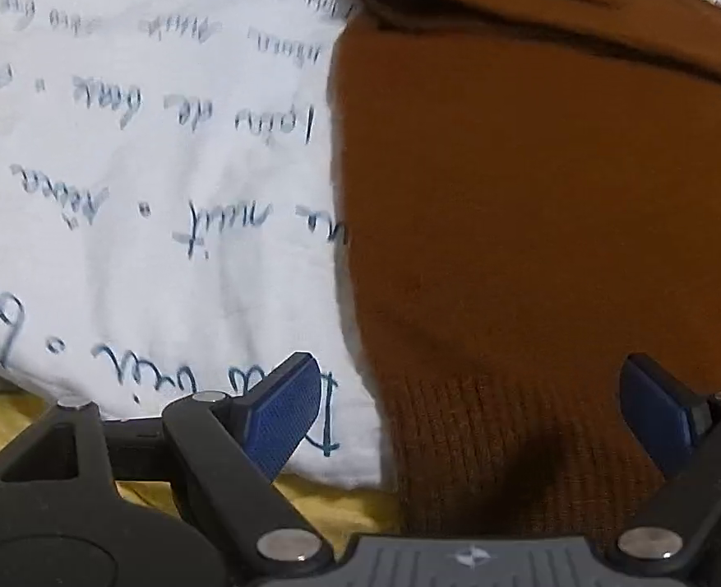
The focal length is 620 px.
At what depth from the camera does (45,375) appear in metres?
0.160

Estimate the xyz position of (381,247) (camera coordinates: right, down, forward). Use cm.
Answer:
(0.7, -1.6, 21.4)

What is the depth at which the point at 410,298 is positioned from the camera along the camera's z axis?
200 mm

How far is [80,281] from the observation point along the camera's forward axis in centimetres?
18.7

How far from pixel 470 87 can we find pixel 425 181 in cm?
8.9

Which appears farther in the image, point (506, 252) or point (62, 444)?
point (506, 252)

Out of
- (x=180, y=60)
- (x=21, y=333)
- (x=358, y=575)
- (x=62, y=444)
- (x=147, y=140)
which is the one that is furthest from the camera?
(x=180, y=60)

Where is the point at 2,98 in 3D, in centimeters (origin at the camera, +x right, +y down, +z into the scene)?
(-16.7, -8.1, 23.8)

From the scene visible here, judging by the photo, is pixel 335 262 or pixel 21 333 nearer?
pixel 21 333

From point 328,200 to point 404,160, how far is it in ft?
0.130

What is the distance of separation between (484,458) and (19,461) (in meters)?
0.123

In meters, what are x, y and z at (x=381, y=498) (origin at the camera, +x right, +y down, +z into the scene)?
(0.005, 0.059, 0.171)

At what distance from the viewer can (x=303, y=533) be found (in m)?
0.068

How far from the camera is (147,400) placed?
170 millimetres

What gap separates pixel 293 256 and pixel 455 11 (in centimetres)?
21.7

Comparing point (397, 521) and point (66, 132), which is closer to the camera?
point (397, 521)

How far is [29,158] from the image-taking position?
219 millimetres

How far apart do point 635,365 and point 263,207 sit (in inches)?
5.80

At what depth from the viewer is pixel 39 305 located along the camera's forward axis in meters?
0.174

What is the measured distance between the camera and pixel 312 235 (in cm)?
21.9

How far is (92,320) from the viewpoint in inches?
7.05

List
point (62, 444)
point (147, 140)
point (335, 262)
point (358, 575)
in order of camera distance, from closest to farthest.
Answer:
point (358, 575)
point (62, 444)
point (335, 262)
point (147, 140)

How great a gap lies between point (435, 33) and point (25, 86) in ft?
0.753
